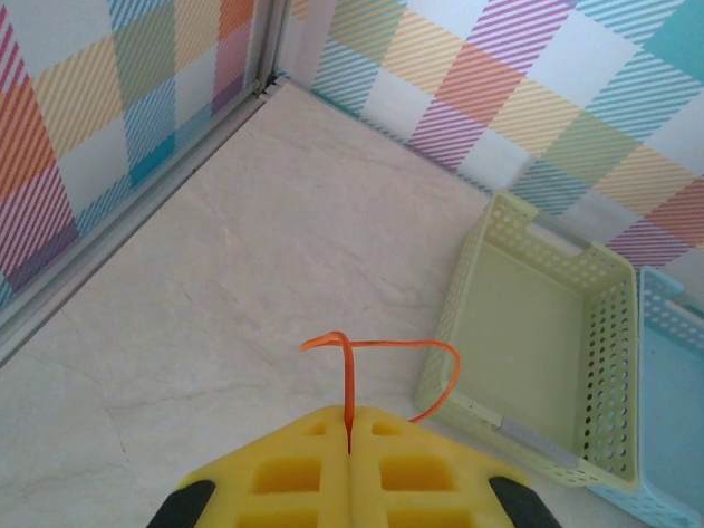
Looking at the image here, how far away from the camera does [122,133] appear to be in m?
0.454

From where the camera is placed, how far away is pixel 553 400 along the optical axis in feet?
1.678

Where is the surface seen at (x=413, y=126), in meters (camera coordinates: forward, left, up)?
(0.670, -0.093, 0.209)

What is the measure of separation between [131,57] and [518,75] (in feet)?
1.479

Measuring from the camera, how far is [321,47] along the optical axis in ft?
2.083

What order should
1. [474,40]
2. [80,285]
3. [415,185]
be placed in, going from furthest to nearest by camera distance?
[415,185] → [474,40] → [80,285]

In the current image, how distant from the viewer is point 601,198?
637mm

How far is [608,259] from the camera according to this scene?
562mm

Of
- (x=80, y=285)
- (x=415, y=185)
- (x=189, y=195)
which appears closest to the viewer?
(x=80, y=285)

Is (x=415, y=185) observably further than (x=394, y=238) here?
Yes

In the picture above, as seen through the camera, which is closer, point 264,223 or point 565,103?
point 264,223

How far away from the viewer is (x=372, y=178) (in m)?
0.609

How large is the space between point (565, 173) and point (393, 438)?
25.69 inches

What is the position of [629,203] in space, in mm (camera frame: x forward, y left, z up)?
(628, -398, 86)

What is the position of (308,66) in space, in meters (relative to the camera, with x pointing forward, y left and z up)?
(0.665, 0.066, 0.301)

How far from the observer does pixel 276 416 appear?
1.329 ft

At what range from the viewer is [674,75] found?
1.638 ft

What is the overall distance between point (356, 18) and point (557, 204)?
1.313 ft

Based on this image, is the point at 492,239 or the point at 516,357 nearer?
the point at 516,357

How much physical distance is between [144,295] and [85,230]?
0.413 feet

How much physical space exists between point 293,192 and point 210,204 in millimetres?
105

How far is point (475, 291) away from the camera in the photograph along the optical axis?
1.836ft

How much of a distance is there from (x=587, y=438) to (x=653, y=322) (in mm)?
239
